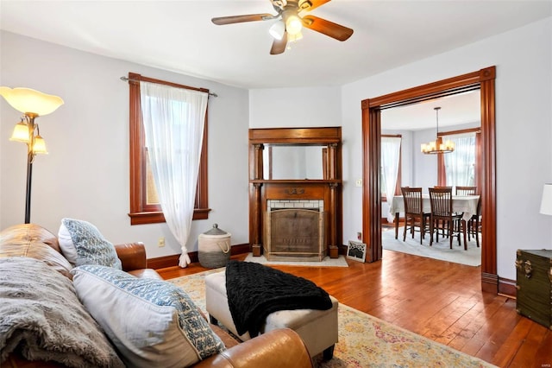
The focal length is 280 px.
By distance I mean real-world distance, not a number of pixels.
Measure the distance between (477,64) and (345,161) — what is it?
6.33 feet

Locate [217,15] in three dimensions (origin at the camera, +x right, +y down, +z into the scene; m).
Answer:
(-0.50, -1.46, 2.44)

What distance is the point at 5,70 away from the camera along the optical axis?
2701 mm

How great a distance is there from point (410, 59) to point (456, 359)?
308 cm

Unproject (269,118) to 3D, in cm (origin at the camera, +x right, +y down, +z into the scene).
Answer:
(-10, -101, 436)

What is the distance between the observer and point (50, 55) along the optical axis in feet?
9.54

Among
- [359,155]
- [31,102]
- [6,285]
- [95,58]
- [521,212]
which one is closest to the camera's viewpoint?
[6,285]

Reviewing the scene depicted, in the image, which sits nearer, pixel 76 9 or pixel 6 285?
pixel 6 285

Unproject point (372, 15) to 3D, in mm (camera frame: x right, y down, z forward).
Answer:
(836, -1458, 2447)

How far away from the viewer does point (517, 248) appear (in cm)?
267

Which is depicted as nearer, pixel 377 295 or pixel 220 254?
pixel 377 295

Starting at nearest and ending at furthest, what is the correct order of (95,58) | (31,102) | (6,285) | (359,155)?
(6,285)
(31,102)
(95,58)
(359,155)

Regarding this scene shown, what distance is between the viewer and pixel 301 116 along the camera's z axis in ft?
14.2

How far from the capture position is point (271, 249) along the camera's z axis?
409 cm

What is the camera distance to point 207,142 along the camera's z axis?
400 cm

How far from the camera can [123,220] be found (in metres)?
3.34

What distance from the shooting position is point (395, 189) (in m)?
7.73

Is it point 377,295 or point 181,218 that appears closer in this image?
point 377,295

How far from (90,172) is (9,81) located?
3.53ft

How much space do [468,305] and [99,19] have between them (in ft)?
13.6

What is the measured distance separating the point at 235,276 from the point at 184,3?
2178 mm

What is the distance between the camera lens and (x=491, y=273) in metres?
2.81

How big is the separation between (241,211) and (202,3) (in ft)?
9.11
